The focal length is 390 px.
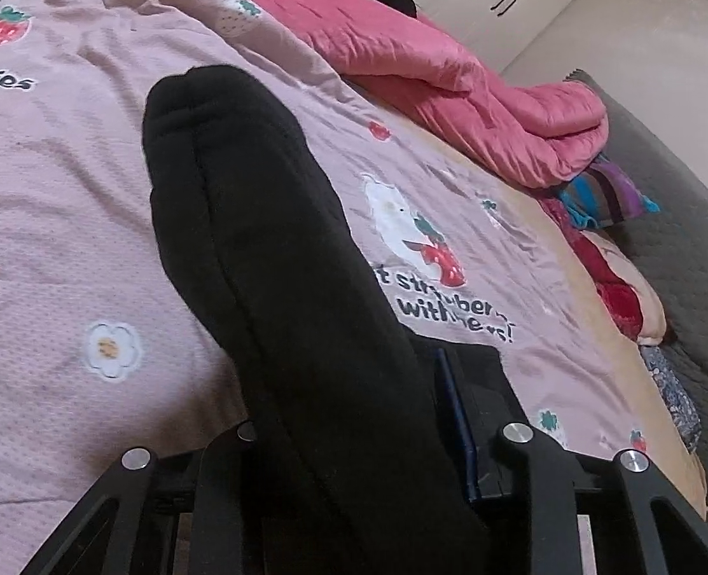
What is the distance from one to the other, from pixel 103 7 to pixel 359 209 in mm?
397

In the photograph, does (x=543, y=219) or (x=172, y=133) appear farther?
(x=543, y=219)

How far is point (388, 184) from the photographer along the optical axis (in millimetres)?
495

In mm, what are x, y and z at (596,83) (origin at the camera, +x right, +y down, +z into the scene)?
(1436, -1211, 1768)

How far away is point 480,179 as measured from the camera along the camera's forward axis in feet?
2.503

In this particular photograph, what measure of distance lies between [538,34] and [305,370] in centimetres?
315.4

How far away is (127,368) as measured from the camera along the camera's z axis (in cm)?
17.8

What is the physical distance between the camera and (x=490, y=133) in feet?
3.187

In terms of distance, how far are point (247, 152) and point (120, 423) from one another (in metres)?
0.153

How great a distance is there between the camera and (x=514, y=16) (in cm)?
210.2

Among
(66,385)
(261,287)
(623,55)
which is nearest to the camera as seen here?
(261,287)

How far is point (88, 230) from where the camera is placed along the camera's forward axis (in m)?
0.197

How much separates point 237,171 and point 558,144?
1.503m

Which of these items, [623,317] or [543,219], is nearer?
[623,317]

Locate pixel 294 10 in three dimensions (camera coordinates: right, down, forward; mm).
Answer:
(-108, -458, 530)

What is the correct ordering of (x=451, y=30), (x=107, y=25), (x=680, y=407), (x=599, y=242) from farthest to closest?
(x=451, y=30) → (x=599, y=242) → (x=680, y=407) → (x=107, y=25)

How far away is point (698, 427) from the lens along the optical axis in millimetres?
823

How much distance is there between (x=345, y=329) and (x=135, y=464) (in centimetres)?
5.6

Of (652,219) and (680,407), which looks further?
(652,219)

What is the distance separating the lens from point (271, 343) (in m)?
0.075

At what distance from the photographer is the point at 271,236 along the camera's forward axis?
8.1 centimetres

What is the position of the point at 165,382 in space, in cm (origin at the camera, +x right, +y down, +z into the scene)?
(-10.1, 5.2, 18.9)

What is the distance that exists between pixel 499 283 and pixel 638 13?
8.224 feet
